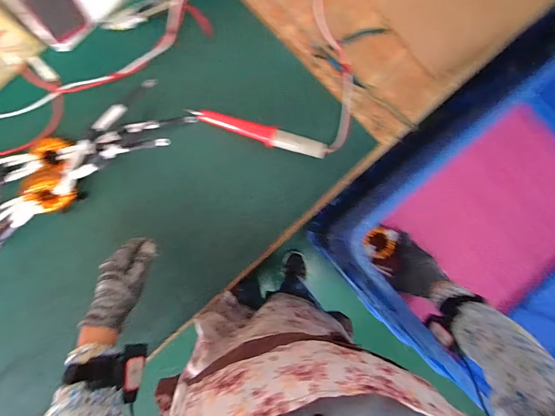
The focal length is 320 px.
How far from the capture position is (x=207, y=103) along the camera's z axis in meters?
0.650

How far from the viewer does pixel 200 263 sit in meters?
0.661

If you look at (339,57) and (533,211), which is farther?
(533,211)

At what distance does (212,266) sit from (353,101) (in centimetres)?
44.1

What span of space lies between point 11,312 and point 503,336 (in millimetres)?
834

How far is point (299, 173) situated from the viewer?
65.9 centimetres

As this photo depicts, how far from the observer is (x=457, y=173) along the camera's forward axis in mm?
814

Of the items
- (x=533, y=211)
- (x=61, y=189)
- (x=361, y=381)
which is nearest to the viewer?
(x=361, y=381)

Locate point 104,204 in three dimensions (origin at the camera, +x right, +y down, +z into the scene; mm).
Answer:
(-346, -8, 628)

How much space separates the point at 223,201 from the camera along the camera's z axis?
26.51 inches

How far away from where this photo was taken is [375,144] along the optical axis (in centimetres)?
65.1

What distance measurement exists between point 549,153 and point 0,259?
1203 mm

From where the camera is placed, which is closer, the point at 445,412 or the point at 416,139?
the point at 445,412

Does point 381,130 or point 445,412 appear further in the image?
point 381,130

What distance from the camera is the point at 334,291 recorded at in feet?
4.171

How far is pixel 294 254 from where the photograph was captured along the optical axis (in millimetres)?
1351

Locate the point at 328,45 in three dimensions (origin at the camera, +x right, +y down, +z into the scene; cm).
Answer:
(10.1, -32.4, 63.7)

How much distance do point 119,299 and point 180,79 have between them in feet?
1.433

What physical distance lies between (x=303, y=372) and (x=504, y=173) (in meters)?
0.735

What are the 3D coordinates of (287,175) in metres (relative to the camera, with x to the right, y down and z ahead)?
(0.019, -0.068, 0.666)

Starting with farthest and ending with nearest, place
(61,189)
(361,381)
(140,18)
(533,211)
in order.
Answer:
(533,211) > (140,18) > (61,189) > (361,381)

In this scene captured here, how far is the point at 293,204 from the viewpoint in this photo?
2.227 feet

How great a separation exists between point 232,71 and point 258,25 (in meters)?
0.097
